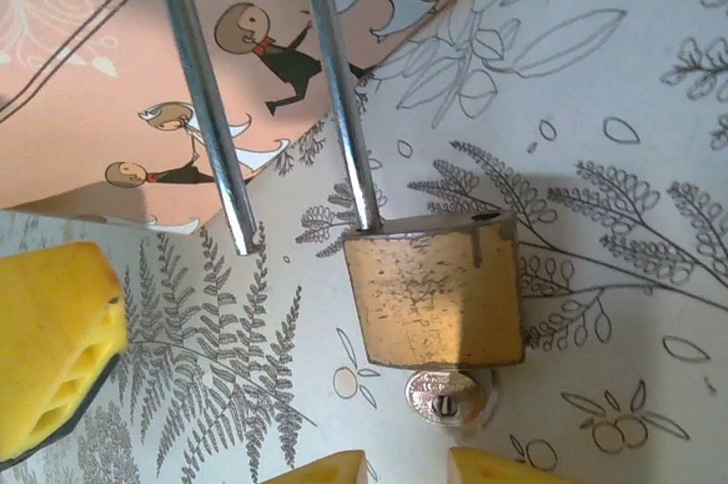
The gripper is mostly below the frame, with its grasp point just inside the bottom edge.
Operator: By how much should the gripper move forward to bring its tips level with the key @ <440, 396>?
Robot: Approximately 0.2 in.
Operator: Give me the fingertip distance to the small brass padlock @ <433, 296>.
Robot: My estimate: 1.4 in.
